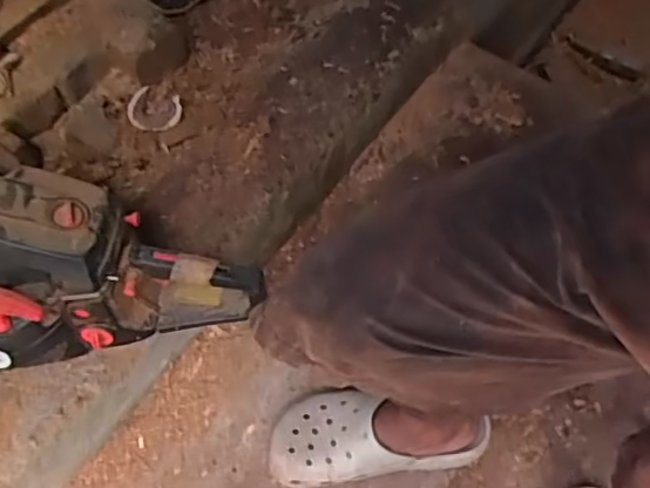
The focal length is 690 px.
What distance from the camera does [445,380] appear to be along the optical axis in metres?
0.52

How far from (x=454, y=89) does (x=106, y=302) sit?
0.77m

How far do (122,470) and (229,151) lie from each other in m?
0.46

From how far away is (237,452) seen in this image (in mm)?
908

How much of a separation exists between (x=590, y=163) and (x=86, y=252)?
492mm

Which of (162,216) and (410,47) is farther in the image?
(410,47)

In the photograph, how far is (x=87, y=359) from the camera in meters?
0.82

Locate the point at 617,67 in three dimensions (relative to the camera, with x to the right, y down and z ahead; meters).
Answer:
(0.833, -0.503, 1.972)

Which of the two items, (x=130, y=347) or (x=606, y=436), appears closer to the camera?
(x=130, y=347)

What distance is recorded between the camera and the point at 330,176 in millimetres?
1067

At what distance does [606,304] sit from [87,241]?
0.50 meters

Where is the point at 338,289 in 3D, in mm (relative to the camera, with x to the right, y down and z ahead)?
(9, 30, 465)

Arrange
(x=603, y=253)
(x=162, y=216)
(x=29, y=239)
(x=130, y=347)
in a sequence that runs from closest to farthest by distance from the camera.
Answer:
(x=603, y=253) → (x=29, y=239) → (x=130, y=347) → (x=162, y=216)

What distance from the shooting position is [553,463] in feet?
3.71

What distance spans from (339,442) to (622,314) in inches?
20.30

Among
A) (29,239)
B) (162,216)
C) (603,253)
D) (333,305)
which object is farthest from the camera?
(162,216)

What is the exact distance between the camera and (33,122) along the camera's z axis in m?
1.02

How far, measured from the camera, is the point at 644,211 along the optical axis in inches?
15.59

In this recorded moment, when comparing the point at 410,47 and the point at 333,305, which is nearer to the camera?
the point at 333,305

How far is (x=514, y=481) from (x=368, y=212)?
1.614 feet

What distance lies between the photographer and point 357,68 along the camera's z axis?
1.09 meters

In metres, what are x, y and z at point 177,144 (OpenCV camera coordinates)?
(-0.218, -0.147, 1.027)

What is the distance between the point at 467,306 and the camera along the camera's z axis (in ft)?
1.45
